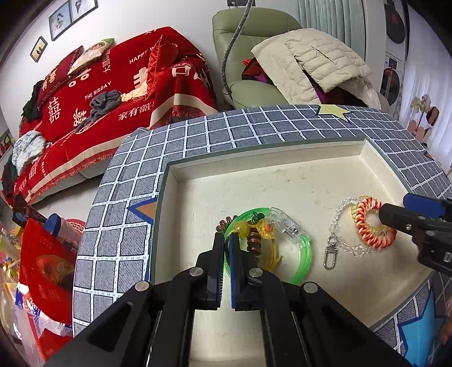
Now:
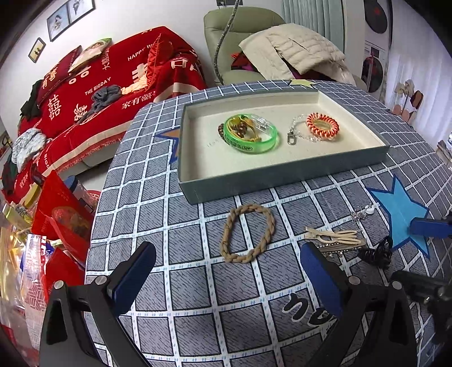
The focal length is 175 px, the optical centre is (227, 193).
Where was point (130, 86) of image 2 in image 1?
[131, 92]
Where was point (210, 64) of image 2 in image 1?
[218, 70]
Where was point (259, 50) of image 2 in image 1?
[275, 58]
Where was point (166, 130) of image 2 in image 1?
[143, 200]
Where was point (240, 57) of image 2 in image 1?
[253, 64]
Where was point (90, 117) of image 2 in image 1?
[87, 126]
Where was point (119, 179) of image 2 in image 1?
[89, 278]
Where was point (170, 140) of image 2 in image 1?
[147, 226]
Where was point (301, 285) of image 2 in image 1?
out of view
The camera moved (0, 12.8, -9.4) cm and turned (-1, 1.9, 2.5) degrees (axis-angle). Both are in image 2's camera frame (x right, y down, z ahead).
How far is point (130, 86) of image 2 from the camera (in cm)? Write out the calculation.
In image 1: (131, 92)
Lens distortion: too large to triangulate
Depth by eye ≈ 103.6 cm
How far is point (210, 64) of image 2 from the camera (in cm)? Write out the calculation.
In image 1: (218, 70)
Lens distortion: too large to triangulate
Depth by eye ≈ 129.7 cm
